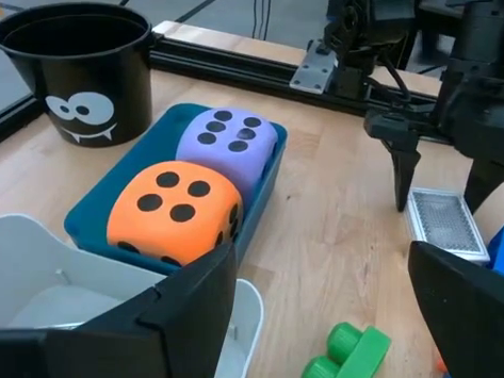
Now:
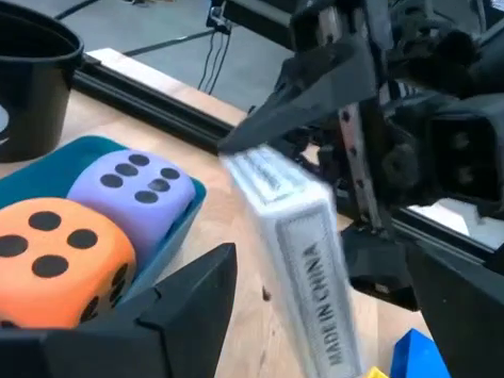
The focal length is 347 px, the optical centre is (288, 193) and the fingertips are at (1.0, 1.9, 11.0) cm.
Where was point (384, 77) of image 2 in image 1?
out of view
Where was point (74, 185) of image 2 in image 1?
[178, 148]
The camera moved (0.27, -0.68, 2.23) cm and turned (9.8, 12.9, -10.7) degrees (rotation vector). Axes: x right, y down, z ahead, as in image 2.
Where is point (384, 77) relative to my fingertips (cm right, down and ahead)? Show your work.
Match in image 1: out of view, so can't triangulate
Depth by eye ≈ 16.7 cm
Right of the camera = (x − centre x) × depth ÷ focal length = (384 − 288) × 16.7 ÷ 347 = 4.6 cm
Down from the camera = (y − centre y) × depth ÷ focal length = (77 − 193) × 16.7 ÷ 347 = -5.6 cm
From the fingertips = (right, down, depth) − fingertips = (4.6, -5.6, 16.7) − (1.0, 1.9, 11.0) = (3.6, -7.5, 5.7) cm
If I closed now, would that point be between the fingertips? no
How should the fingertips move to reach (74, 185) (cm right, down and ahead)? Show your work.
Match in image 1: (178, 148)
Lens distortion: small, but the point shifts too little to triangulate reliably
Depth by eye ≈ 24.4 cm
Right of the camera ≈ -15.2 cm
Down from the camera ≈ -0.6 cm
From the fingertips = (right, down, depth) − fingertips = (-15.2, -0.6, 24.4) − (1.0, 1.9, 11.0) = (-16.2, -2.5, 13.4) cm
If I closed now, would that point be between the fingertips? no
